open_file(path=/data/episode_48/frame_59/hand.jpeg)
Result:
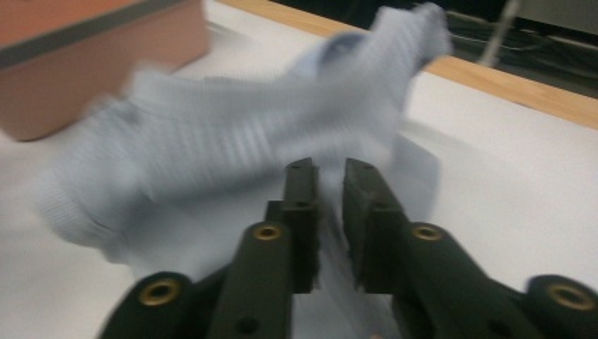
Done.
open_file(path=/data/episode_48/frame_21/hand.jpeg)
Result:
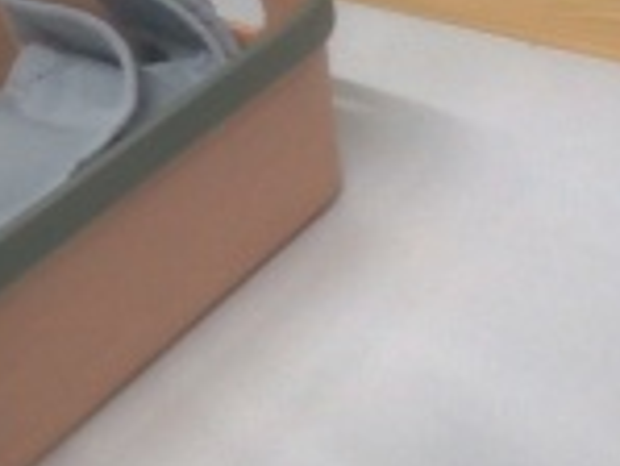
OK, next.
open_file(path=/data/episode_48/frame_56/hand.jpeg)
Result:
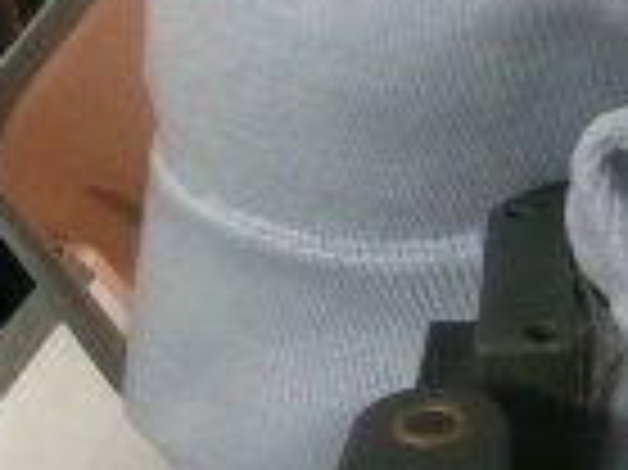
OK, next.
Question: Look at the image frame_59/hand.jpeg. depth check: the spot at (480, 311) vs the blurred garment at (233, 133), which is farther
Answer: The blurred garment at (233, 133)

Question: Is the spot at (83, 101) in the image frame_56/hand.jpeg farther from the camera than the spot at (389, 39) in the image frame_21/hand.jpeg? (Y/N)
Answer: N

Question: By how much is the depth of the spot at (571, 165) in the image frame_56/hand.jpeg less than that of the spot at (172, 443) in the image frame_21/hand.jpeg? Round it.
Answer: 8 inches

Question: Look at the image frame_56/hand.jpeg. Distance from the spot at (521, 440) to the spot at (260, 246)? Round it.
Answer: 2 inches

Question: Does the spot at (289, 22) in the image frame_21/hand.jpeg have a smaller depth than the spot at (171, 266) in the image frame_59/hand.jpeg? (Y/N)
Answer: N

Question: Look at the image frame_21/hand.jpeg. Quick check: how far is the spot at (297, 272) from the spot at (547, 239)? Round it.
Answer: 4 inches

